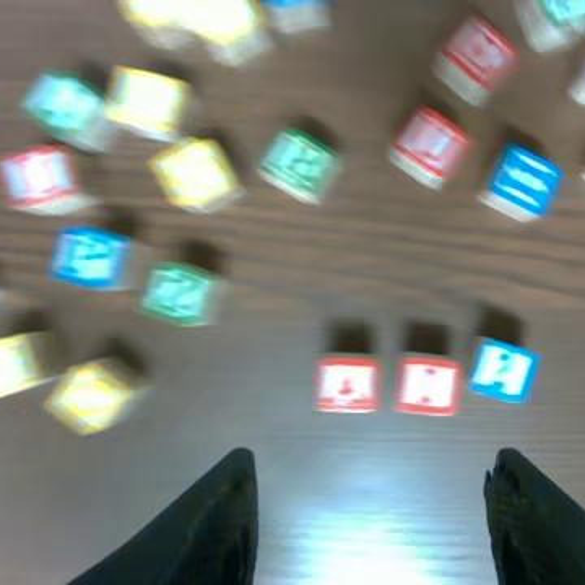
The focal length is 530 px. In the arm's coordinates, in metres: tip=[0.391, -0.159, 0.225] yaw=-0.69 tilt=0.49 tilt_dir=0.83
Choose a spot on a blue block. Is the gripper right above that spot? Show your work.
Blue block: at (502, 376)
Spot straight below the gripper: (354, 363)
Error right in the picture ≈ 0.083 m
Error up in the picture ≈ -0.006 m
Picture right, in the arm's axes = (cos(yaw), sin(yaw)) = (cos(-0.69), sin(-0.69)) = (0.771, -0.637)
Picture up, in the arm's axes = (-sin(yaw), cos(yaw)) = (0.637, 0.771)
Move = error right * picture right + error up * picture up = 0.083 * (0.771, -0.637) + (-0.006) * (0.637, 0.771) = (0.060, -0.057) m
New position = tip + move = (0.391, -0.159) + (0.060, -0.057) = (0.451, -0.216) m
Distance to move = sqrt(0.060^2 + (-0.057)^2) = 0.083 m
Lined up (within 0.02 m)? 0.083 >= 0.02, so no
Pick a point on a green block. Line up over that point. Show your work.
Green block: at (177, 301)
Spot straight below the gripper: (354, 363)
Error right in the picture ≈ -0.100 m
Error up in the picture ≈ 0.033 m
Picture right, in the arm's axes = (cos(yaw), sin(yaw)) = (cos(-0.69), sin(-0.69)) = (0.771, -0.637)
Picture up, in the arm's axes = (-sin(yaw), cos(yaw)) = (0.637, 0.771)
Move = error right * picture right + error up * picture up = -0.100 * (0.771, -0.637) + 0.033 * (0.637, 0.771) = (-0.056, 0.089) m
New position = tip + move = (0.391, -0.159) + (-0.056, 0.089) = (0.335, -0.070) m
Distance to move = sqrt((-0.056)^2 + 0.089^2) = 0.105 m
Already lined up (within 0.02 m)? 0.105 >= 0.02, so no
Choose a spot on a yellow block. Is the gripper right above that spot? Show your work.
Yellow block: at (0, 366)
Spot straight below the gripper: (354, 363)
Error right in the picture ≈ -0.199 m
Error up in the picture ≈ -0.004 m
Picture right, in the arm's axes = (cos(yaw), sin(yaw)) = (cos(-0.69), sin(-0.69)) = (0.771, -0.637)
Picture up, in the arm's axes = (-sin(yaw), cos(yaw)) = (0.637, 0.771)
Move = error right * picture right + error up * picture up = -0.199 * (0.771, -0.637) + (-0.004) * (0.637, 0.771) = (-0.156, 0.124) m
New position = tip + move = (0.391, -0.159) + (-0.156, 0.124) = (0.235, -0.035) m
Distance to move = sqrt((-0.156)^2 + 0.124^2) = 0.199 m
Lined up (within 0.02 m)? 0.199 >= 0.02, so no
